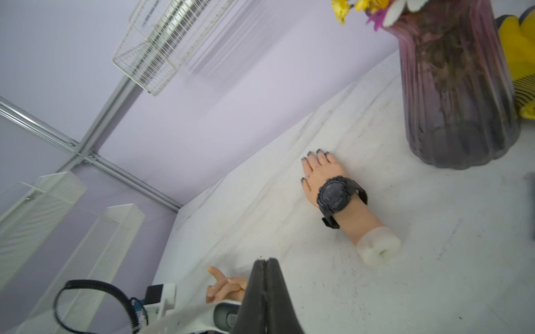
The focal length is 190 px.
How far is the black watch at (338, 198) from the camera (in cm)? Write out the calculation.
True size ≈ 6.5 cm
Opposite edges: (322, 213), (356, 183)
Size in pixels = sqrt((356 - 322)^2 + (213 - 183)^2) = 45 px
Distance = focal length * true size / size in pixels = 190 * 6.5 / 45 = 27.4 cm
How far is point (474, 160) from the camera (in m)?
0.229
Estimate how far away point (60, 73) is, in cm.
49.7
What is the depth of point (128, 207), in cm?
56.6
